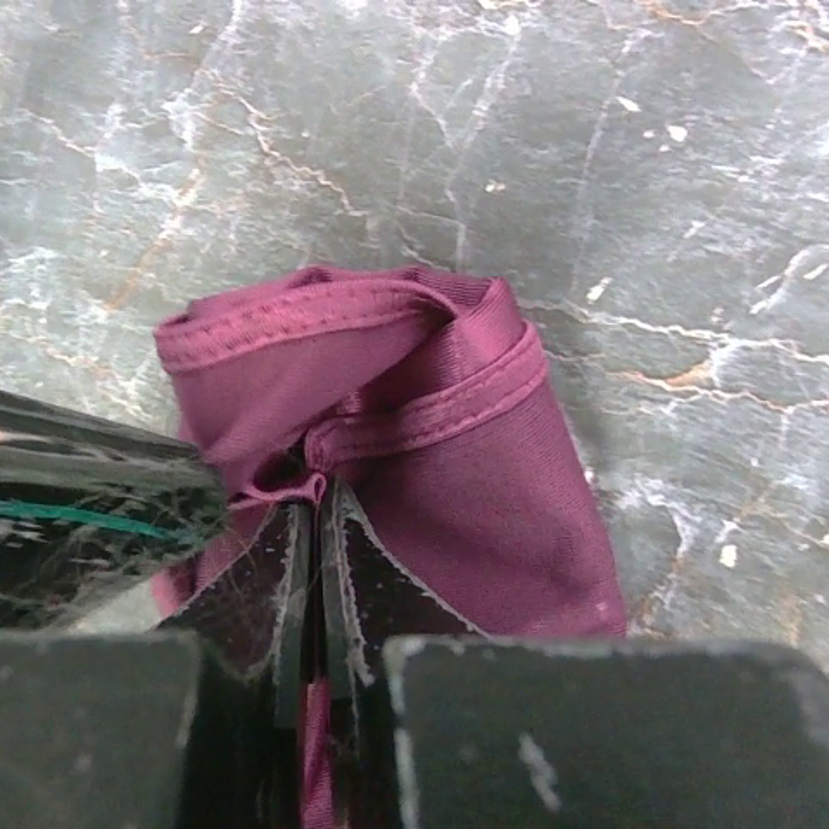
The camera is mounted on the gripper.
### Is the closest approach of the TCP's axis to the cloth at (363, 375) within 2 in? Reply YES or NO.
YES

